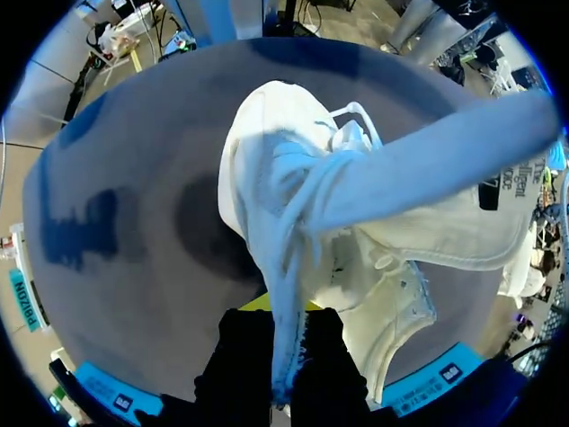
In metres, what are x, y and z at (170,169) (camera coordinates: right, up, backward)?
(-0.131, 0.051, -0.187)

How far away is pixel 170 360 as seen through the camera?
0.20m

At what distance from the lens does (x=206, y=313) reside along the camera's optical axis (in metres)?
0.20

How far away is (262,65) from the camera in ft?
0.60

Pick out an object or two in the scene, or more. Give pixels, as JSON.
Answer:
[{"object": "white shoe", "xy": [294, 194]}]

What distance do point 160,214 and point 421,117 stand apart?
0.38 m

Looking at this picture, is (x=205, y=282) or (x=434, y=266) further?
(x=434, y=266)

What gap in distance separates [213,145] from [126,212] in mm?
148

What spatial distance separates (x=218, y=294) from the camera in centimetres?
19.9

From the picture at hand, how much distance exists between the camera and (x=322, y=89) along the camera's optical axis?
0.19 m

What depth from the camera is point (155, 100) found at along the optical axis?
0.582 feet

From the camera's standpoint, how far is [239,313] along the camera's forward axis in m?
0.08

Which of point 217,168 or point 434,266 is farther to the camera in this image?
point 434,266

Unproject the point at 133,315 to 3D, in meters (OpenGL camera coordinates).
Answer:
(-0.234, -0.156, -0.192)

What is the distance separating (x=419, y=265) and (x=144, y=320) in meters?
0.41

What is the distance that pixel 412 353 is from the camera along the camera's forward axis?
222 mm

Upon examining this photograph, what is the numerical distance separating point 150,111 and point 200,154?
11.0cm

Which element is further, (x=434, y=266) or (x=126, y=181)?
(x=434, y=266)
